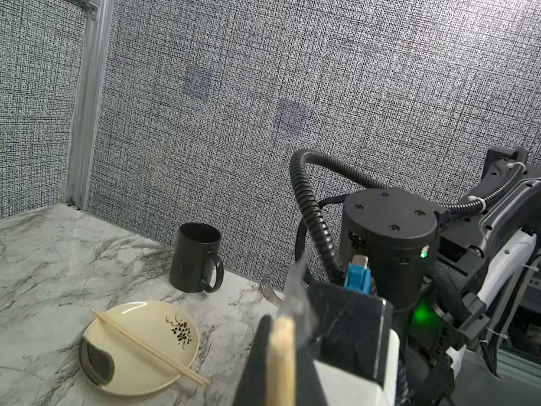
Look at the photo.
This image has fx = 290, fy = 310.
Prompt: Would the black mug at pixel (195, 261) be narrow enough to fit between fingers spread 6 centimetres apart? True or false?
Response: False.

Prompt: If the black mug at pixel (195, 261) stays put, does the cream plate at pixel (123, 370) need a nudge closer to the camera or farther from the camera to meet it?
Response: Farther.

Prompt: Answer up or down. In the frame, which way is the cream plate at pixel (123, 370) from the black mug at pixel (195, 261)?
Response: Down.

